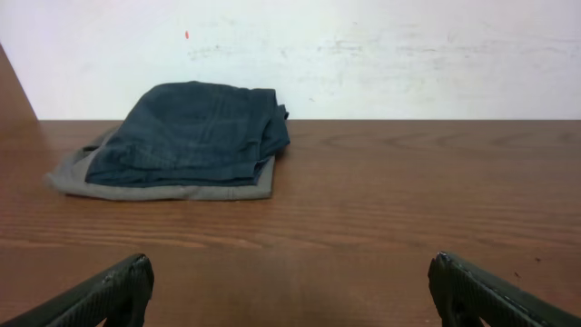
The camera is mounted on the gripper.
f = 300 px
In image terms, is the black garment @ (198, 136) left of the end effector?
yes
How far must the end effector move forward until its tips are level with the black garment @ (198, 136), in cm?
34.8
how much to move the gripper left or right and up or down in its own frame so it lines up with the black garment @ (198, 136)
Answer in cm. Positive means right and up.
(-14.3, -8.7)
